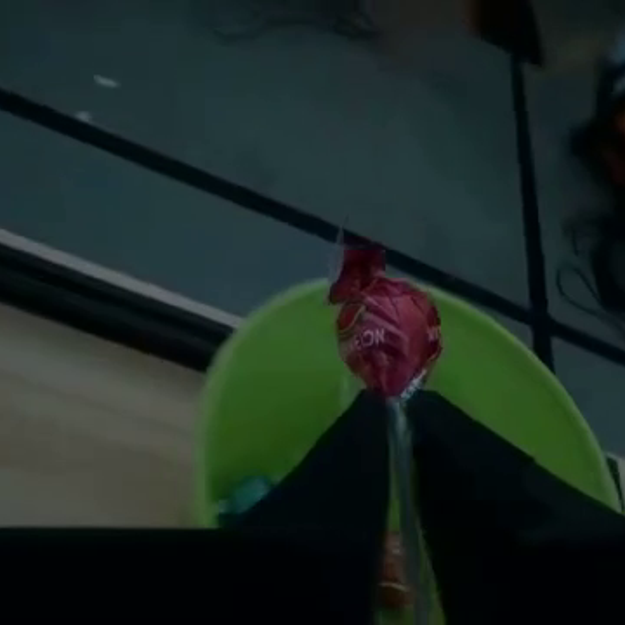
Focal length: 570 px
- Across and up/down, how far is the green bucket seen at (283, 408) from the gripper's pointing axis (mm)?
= 36 to the left, 56 down
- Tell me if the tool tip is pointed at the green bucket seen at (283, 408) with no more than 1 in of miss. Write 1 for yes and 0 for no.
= 0
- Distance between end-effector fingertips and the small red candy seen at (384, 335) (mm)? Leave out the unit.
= 16
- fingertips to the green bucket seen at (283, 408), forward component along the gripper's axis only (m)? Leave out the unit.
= 0.099
